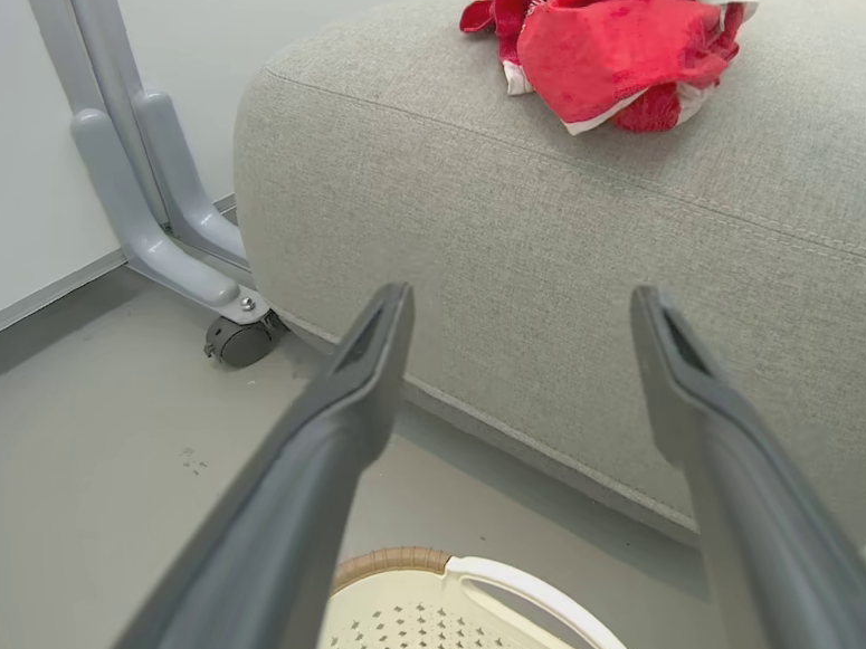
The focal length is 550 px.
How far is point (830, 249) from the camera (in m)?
0.278
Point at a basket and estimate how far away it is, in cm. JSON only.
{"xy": [422, 635], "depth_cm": 34.2}
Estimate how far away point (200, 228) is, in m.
0.648
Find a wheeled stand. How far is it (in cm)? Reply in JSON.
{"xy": [125, 126], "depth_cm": 57.5}
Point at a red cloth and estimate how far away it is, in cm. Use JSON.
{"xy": [617, 9], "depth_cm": 28.8}
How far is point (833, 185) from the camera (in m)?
0.292
